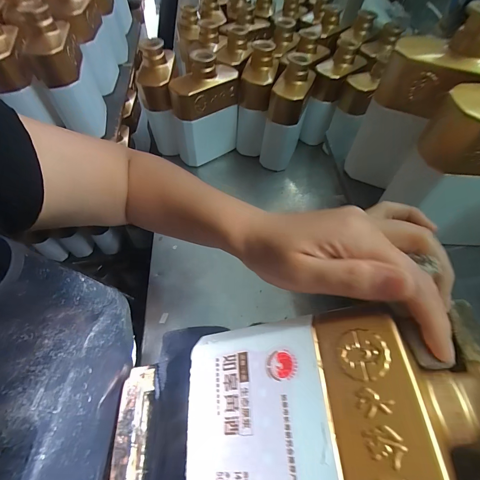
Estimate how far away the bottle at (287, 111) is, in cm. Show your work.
Edges: (301, 52), (270, 170)
Real span: about 21.0 cm
Span in the image = sqrt((301 - 270)^2 + (170 - 52)^2) = 122 px
Focal length: about 290 px
Depth = focal length * real span / span in the image = 290 * 21.0 / 122 = 49.9 cm
